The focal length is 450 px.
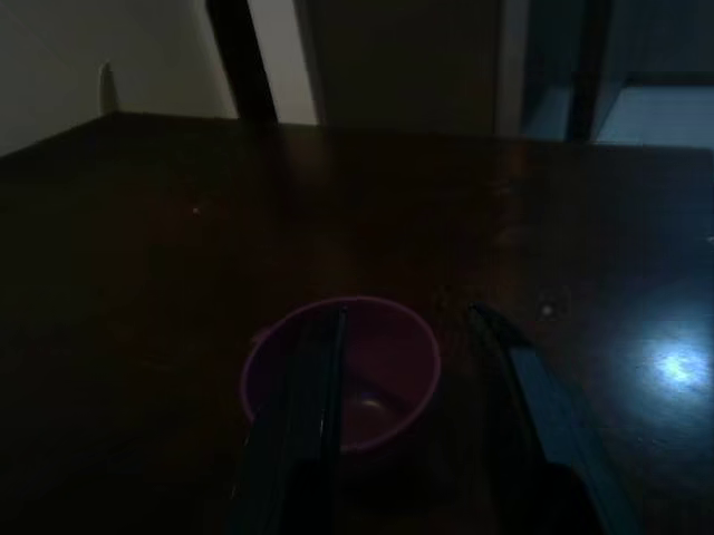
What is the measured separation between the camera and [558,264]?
316mm

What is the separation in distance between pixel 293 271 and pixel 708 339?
269 mm

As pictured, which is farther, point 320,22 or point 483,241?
point 320,22

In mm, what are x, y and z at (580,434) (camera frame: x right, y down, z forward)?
(34, 26, 69)

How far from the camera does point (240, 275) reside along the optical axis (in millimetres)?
360

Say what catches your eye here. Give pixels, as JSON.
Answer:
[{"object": "cup", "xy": [355, 373]}]

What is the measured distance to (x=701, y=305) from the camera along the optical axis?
0.274m

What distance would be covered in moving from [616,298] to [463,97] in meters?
0.770

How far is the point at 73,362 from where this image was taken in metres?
0.309

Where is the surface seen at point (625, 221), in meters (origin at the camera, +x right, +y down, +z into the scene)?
(0.205, -0.033, 0.343)

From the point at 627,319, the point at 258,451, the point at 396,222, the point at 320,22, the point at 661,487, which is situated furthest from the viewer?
the point at 320,22

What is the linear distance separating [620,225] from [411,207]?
0.542 ft

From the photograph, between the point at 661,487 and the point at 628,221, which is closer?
the point at 661,487

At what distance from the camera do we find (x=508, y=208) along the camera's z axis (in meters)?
0.381

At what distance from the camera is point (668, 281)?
292mm

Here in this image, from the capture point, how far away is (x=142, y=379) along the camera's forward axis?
284mm

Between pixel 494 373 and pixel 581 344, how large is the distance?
208 mm

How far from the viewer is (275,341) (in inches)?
8.83
